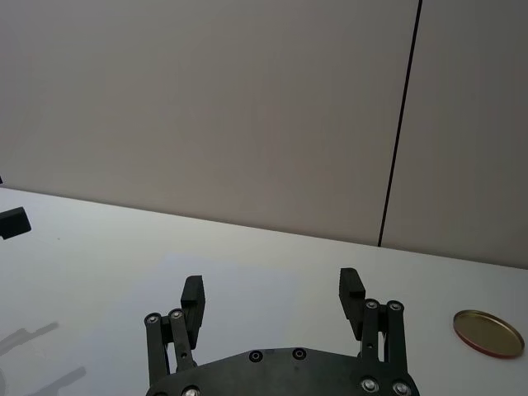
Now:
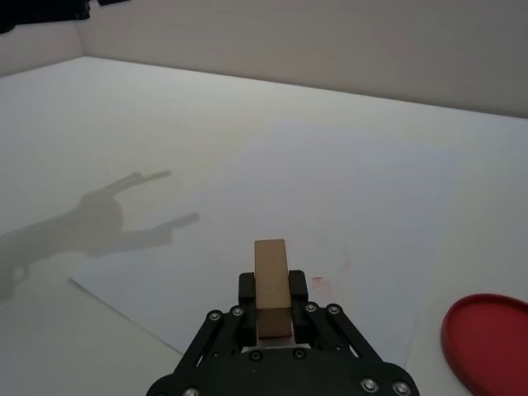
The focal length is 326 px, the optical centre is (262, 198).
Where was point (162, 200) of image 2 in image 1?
[48, 356]
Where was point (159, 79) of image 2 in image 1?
[47, 211]
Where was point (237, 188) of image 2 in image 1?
[122, 332]
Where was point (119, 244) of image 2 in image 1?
out of view
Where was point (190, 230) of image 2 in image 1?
[76, 385]
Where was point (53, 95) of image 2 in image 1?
out of view
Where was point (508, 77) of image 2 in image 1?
[327, 215]
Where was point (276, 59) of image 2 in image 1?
[160, 195]
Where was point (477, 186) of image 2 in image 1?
[307, 306]
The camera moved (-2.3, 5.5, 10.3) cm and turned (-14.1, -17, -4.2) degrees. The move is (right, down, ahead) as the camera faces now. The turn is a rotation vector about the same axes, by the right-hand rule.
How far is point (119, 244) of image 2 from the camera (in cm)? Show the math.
Same point in image 1: out of view, so can't triangulate
Depth: about 25.1 cm
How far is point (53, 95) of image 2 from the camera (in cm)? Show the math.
Same point in image 1: out of view, so can't triangulate
Depth: about 53.7 cm
